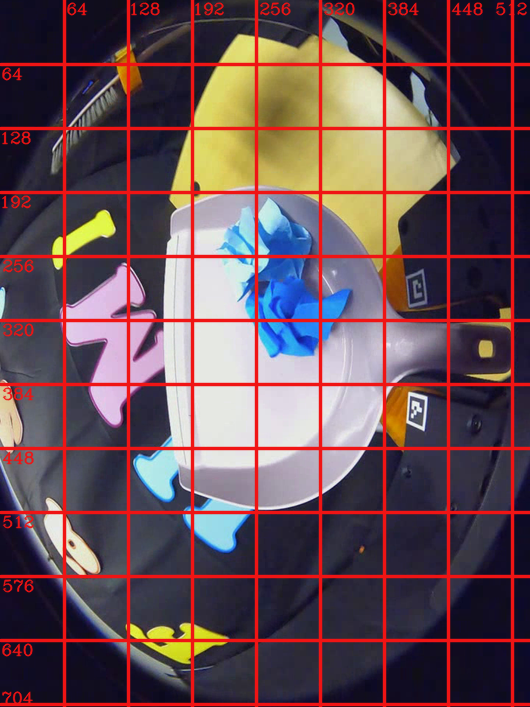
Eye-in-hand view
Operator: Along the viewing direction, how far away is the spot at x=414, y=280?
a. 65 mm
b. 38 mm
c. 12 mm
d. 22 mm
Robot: a. 65 mm
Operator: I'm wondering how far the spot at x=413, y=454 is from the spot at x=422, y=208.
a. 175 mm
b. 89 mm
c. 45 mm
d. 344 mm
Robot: b. 89 mm
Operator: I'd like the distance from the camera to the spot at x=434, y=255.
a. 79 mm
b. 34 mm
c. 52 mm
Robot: c. 52 mm
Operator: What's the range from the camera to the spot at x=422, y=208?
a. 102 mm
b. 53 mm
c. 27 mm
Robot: b. 53 mm
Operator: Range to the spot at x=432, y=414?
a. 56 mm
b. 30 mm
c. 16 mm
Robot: a. 56 mm
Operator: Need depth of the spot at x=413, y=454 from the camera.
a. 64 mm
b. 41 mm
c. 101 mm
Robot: a. 64 mm
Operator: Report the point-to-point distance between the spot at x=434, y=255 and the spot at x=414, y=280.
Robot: 15 mm
